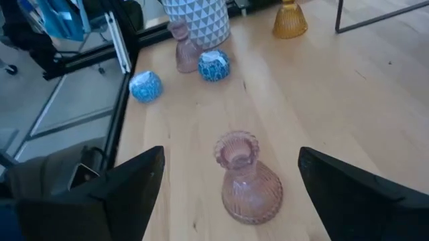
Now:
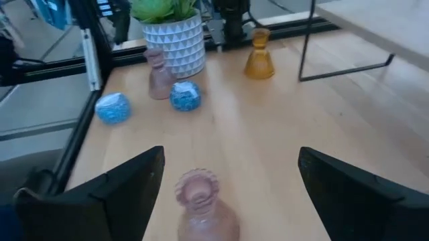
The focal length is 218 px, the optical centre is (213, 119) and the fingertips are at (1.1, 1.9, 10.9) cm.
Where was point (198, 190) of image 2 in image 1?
[238, 151]
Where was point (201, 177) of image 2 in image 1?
[239, 139]
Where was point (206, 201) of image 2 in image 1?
[247, 161]
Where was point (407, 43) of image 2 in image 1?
out of view
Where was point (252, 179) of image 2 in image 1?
[292, 141]
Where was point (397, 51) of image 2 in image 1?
out of view
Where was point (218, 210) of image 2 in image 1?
[260, 172]
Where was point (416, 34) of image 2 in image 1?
out of view
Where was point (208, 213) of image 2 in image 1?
[250, 175]
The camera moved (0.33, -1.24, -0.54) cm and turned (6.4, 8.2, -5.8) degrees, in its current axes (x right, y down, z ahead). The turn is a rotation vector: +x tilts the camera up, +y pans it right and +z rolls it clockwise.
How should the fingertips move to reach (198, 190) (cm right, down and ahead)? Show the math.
Same point in image 1: (238, 151)
Lens distortion: small
Corrected for the turn = (238, 151) rotated by (-6.4, -8.2, 5.8) degrees = (202, 177)
Shift in y = 177 − 190 = -13 px
Pixels from centre = 177 − 119 = 58 px
Depth = (focal length × move down − pixels from centre × move ahead) / shift = (218 × (-1.24) − 58 × (-0.54)) / (-13) = (-270.32 − (-31.32)) / (-13) = -239 / (-13) = 18.4 cm
Right of the camera = (x − centre x) × depth / focal length = (198 − 213) × 18.4 / 218 = -1.3 cm
Down from the camera = (y − centre y) × depth / focal length = (190 − 119) × 18.4 / 218 = 6.0 cm
Offset = (right, down, depth) − fingertips = (-1.3, 6.0, 18.4) − (1.1, 1.9, 10.9) = (-2.4, 4.1, 7.5) cm
Between the fingers? no
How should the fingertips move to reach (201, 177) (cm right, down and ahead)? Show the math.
Same point in image 1: (239, 139)
Lens distortion: small
Corrected for the turn = (239, 139) rotated by (-6.4, -8.2, 5.8) degrees = (204, 165)
Shift in y = 165 − 177 = -12 px
Pixels from centre = 165 − 119 = 46 px
Depth = (focal length × move down − pixels from centre × move ahead) / shift = (218 × (-1.24) − 46 × (-0.54)) / (-12) = (-270.32 − (-24.84)) / (-12) = -245.48 / (-12) = 20.5 cm
Right of the camera = (x − centre x) × depth / focal length = (201 − 213) × 20.5 / 218 = -1.1 cm
Down from the camera = (y − centre y) × depth / focal length = (177 − 119) × 20.5 / 218 = 5.5 cm
Offset = (right, down, depth) − fingertips = (-1.1, 5.5, 20.5) − (1.1, 1.9, 10.9) = (-2.2, 3.6, 9.6) cm
Between the fingers? no
